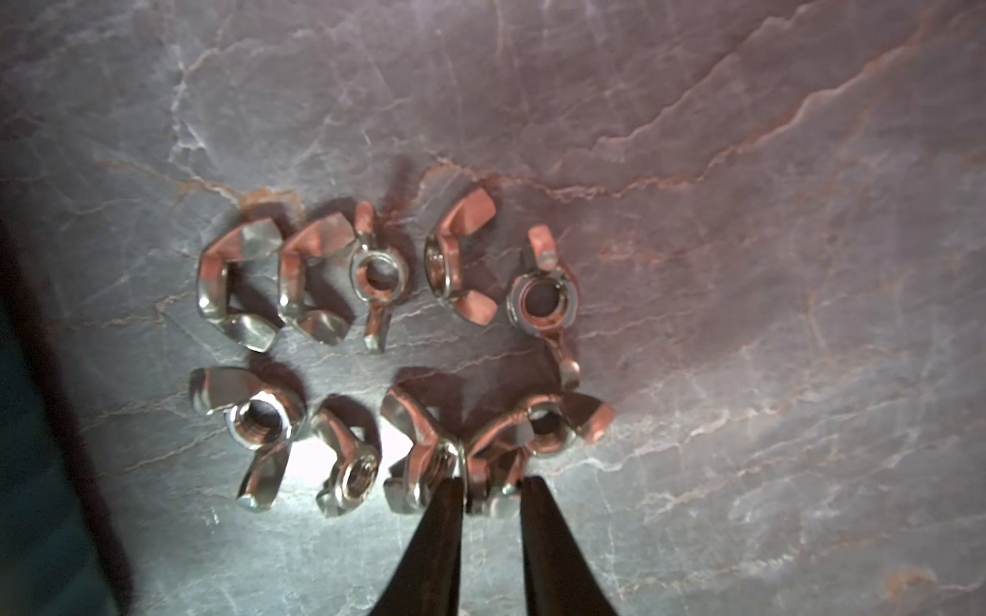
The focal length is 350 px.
(1) State the gripper-frame displacement from the fingertips to the wing nut located at (533, 426). Roughly is fine. Don't use digits.
Solution: One centimetre to the right, one centimetre up, two centimetres forward
